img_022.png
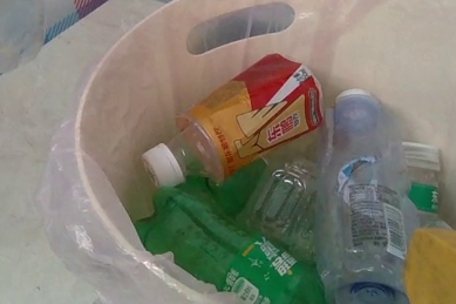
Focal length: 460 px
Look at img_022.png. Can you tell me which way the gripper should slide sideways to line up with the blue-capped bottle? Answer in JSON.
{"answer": "right"}

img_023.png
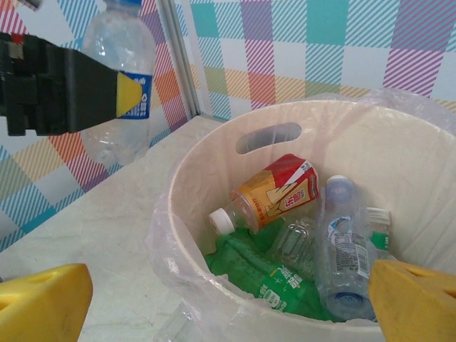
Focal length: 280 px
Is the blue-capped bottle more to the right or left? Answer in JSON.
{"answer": "right"}

